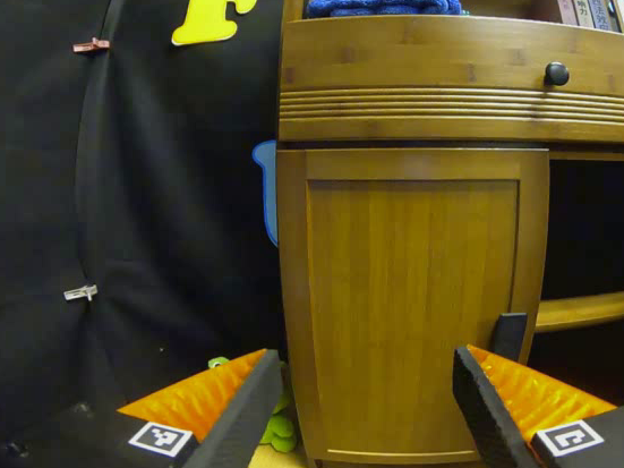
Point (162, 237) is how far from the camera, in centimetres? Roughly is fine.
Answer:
approx. 87 cm
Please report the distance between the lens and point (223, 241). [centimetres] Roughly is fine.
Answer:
approx. 85 cm
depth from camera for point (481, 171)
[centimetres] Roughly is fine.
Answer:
approx. 32 cm
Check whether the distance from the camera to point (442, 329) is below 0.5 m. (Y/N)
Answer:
Y
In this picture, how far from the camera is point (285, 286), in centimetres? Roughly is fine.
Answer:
approx. 39 cm
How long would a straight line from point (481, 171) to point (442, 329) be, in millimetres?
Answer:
approx. 197 mm
